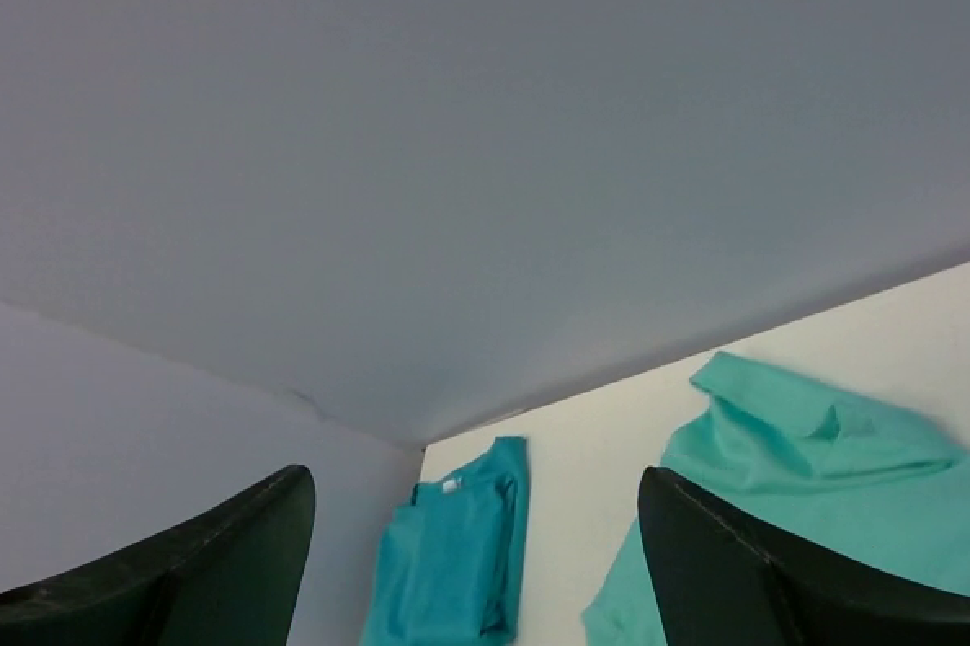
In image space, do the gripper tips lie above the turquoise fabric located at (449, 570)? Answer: yes
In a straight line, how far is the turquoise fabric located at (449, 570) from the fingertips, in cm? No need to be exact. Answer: 42 centimetres
